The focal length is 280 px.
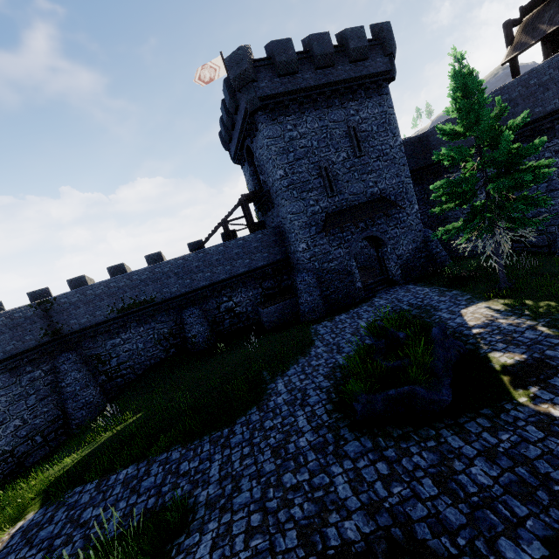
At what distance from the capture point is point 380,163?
19828mm

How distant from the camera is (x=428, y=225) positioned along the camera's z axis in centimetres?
2464

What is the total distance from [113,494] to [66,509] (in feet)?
4.86

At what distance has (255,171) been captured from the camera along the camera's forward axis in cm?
2381

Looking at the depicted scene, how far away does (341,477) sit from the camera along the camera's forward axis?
19.7 ft

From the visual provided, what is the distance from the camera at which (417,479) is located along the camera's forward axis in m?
5.62

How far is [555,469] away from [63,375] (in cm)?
2301

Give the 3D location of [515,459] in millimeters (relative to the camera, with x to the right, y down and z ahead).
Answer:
(4732, 3612, 5598)

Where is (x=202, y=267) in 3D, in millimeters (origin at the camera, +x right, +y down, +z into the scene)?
(-5605, -855, 20266)

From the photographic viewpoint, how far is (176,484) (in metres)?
7.87

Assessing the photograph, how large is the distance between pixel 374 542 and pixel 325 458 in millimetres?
2240

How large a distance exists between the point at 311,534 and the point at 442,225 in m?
25.7

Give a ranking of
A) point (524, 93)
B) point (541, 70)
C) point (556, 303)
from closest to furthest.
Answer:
point (556, 303)
point (541, 70)
point (524, 93)

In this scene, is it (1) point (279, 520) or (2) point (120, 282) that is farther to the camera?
(2) point (120, 282)

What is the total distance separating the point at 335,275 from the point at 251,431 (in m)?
12.6

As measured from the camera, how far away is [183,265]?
19.9 metres

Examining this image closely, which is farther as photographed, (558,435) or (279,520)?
(558,435)

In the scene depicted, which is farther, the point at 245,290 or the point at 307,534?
the point at 245,290

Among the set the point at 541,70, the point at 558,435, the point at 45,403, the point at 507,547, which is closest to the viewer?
the point at 507,547

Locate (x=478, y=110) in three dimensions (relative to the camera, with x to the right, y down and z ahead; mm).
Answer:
(7948, -6760, 11180)

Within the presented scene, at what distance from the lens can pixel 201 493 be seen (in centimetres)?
707

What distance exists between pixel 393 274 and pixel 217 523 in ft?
61.6

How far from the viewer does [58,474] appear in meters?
9.86
